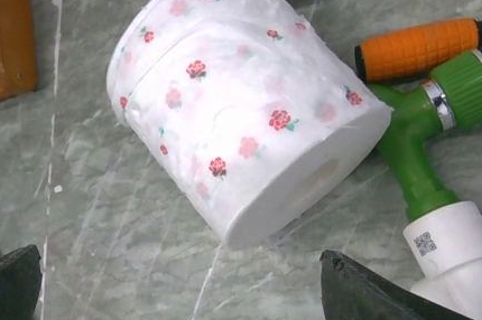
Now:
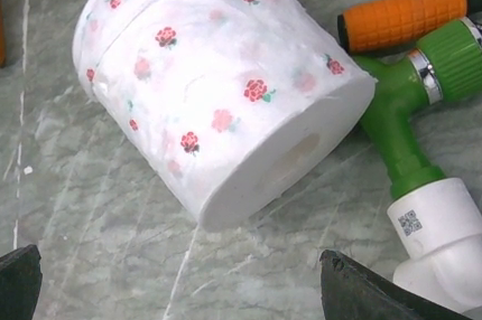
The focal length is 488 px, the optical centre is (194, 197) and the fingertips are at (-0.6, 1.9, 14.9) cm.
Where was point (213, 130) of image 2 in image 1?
[240, 156]
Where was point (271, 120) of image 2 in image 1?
[295, 147]
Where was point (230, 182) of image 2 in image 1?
[255, 205]
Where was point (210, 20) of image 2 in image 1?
[237, 55]
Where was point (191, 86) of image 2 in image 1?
[219, 115]
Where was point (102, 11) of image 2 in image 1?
[136, 45]
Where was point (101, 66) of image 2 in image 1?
[134, 95]
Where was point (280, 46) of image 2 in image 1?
[303, 79]
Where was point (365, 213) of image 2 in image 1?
[382, 233]
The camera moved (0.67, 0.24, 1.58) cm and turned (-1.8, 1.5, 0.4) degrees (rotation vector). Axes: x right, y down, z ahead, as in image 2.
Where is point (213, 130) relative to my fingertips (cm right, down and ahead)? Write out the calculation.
Same point in image 1: (240, 156)
Lens distortion: small
Without the rotation = (240, 156) rotated by (1.8, -1.5, -0.4) degrees = (227, 140)
Shift in x = 227 - 213 = 14 px
Pixels from centre = 227 - 194 = 33 px
Depth = (focal length · move right - pixels from centre · move ahead) / shift = (488 · 0.67 - 33 · 1.58) / 14 = (326.96 - 52.14) / 14 = 274.82 / 14 = 19.6 cm
Right of the camera = (x - centre x) · depth / focal length = (213 - 194) · 19.6 / 488 = 0.8 cm
Down from the camera = (y - centre y) · depth / focal length = (130 - 197) · 19.6 / 488 = -2.7 cm
Offset = (right, down, depth) - fingertips = (0.8, -2.7, 19.6) - (-0.6, 1.9, 14.9) = (1.4, -4.6, 4.7) cm
Would the fingertips close on that exact spot? no
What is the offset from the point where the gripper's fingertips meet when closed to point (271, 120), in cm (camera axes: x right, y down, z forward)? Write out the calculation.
Same point in image 1: (295, 147)
Lens distortion: small, but the parallax is too slight for a reliable depth
Depth ≈ 19.4 cm
Right of the camera = (x - centre x) · depth / focal length = (271 - 194) · 19.4 / 488 = 3.1 cm
Down from the camera = (y - centre y) · depth / focal length = (120 - 197) · 19.4 / 488 = -3.1 cm
Offset = (right, down, depth) - fingertips = (3.1, -3.1, 19.4) - (-0.6, 1.9, 14.9) = (3.7, -5.0, 4.5) cm
Would the fingertips close on that exact spot? no
